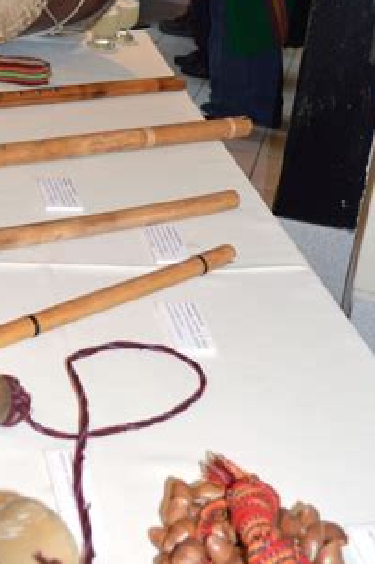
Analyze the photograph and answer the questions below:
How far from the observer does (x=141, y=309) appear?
1.31 m

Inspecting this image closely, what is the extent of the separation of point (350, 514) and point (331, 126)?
4.67 feet

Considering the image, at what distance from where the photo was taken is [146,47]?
8.06ft

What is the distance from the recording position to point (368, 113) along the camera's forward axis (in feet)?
7.51

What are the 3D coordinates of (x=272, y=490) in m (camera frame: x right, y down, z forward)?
(0.08, 0.20, 0.99)

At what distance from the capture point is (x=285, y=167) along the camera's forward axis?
2367mm

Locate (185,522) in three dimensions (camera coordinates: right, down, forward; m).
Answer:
(0.00, 0.22, 0.95)

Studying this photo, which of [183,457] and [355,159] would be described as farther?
[355,159]

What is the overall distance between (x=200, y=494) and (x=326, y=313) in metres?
0.43

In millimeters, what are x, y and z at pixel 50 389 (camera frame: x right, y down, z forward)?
(-157, 121, 1136)

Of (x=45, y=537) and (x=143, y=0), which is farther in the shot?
(x=143, y=0)

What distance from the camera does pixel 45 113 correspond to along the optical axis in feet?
6.31

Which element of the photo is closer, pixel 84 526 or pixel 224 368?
pixel 84 526

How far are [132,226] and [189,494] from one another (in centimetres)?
61

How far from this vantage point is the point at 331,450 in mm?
1111

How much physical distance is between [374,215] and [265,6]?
6.43 ft

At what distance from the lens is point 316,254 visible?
245cm

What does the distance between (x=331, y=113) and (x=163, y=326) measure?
1.17 m

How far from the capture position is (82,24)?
2.19 metres

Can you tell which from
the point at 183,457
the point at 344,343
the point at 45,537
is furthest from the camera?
the point at 344,343

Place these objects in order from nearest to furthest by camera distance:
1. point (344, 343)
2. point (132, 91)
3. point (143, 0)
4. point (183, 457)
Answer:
point (183, 457) < point (344, 343) < point (132, 91) < point (143, 0)

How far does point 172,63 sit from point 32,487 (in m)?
4.16

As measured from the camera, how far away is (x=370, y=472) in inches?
42.7
